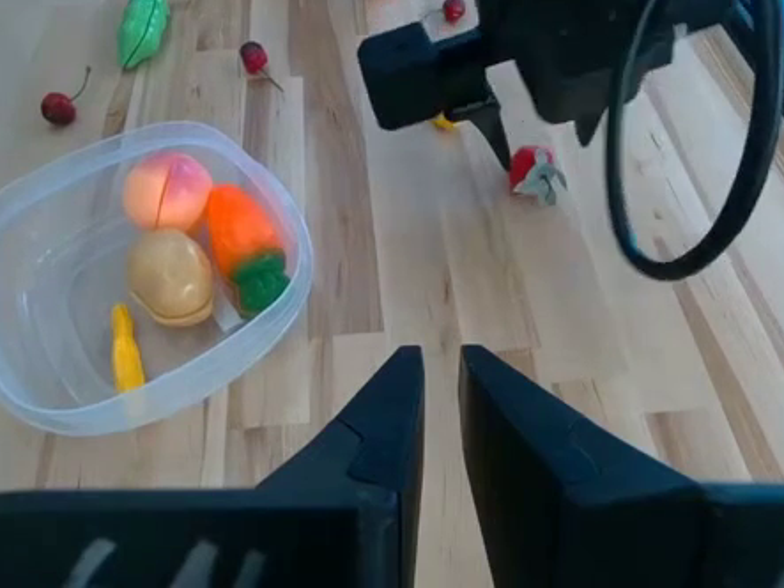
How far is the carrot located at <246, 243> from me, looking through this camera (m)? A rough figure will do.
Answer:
0.32
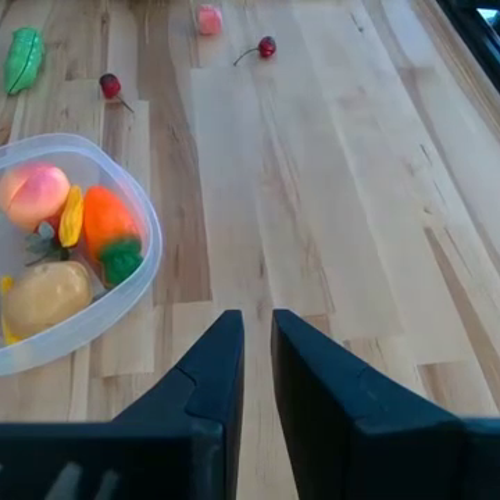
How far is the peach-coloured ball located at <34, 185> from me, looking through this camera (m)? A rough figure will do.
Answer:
0.33
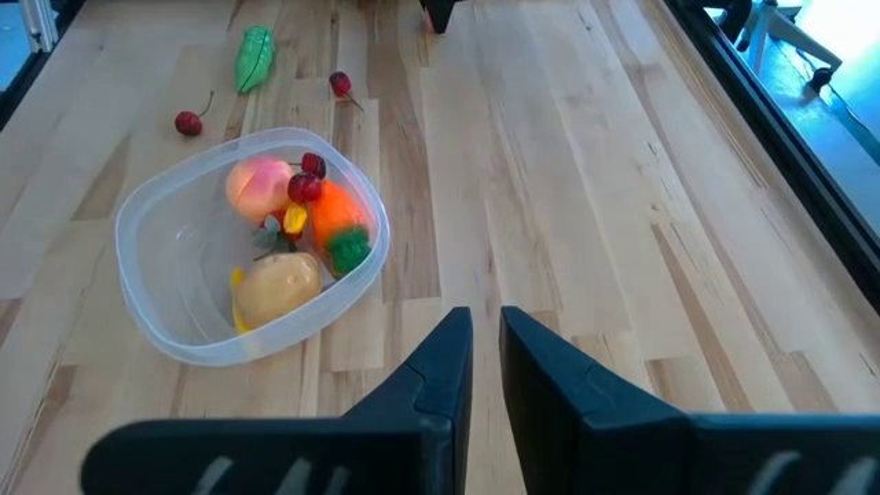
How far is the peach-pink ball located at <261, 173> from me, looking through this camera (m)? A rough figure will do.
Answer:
0.33
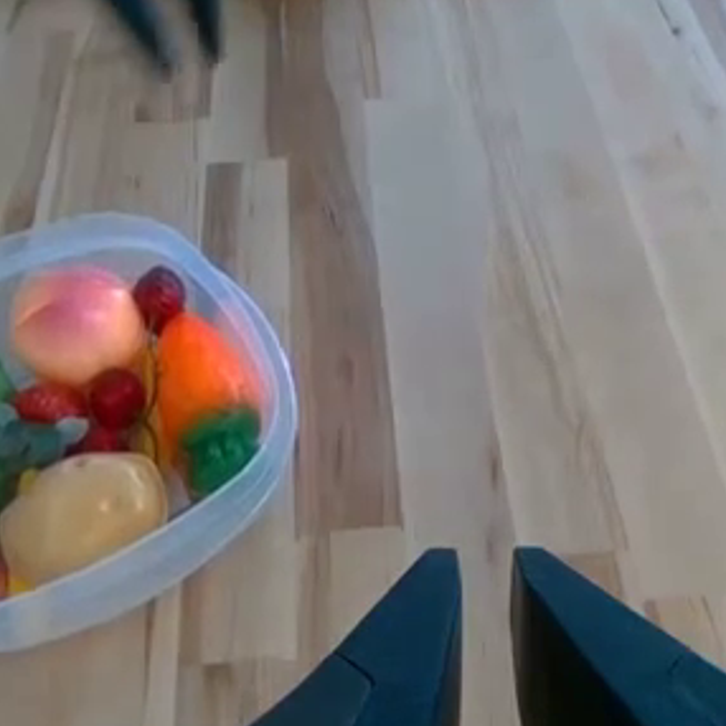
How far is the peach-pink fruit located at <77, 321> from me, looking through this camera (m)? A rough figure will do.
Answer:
0.33
